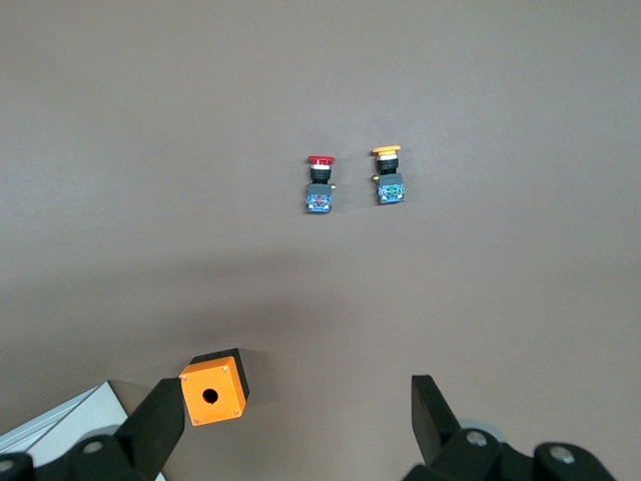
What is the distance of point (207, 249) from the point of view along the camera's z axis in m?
0.569

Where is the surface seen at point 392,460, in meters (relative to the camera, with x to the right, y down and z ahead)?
(0.110, 0.346, 0.610)

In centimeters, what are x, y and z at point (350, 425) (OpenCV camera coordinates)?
(4.2, 28.6, 60.3)

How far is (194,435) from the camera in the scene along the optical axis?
1.988 ft

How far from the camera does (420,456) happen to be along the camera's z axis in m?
0.609

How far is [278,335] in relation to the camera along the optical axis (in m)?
0.585

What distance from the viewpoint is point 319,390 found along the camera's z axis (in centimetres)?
59.5

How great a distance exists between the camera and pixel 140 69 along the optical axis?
0.538 meters

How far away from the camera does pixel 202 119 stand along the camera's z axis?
54.6 cm

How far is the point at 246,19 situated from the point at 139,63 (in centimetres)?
16.2

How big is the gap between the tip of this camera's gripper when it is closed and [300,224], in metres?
0.409

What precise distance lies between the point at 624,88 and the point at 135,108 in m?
0.685

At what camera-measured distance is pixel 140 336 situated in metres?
0.586

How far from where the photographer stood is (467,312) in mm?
578

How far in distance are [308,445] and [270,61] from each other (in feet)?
1.894

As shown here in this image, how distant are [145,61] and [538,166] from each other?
0.574 meters

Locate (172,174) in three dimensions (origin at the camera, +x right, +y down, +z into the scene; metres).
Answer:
(-0.216, -0.097, 0.556)

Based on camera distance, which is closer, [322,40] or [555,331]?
[322,40]

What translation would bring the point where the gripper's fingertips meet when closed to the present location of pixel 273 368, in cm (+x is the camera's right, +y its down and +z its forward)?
(-6.4, 13.3, 42.8)

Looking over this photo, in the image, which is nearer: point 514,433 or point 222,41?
point 222,41

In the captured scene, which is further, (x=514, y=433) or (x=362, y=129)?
(x=514, y=433)

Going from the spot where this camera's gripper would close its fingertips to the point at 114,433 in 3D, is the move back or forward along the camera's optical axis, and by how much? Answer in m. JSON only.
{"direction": "back", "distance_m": 0.051}

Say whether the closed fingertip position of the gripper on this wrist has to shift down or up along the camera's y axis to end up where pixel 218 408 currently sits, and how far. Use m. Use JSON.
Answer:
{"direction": "down", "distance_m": 0.170}

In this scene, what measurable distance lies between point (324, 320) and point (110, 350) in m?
0.330

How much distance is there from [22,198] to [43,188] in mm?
35
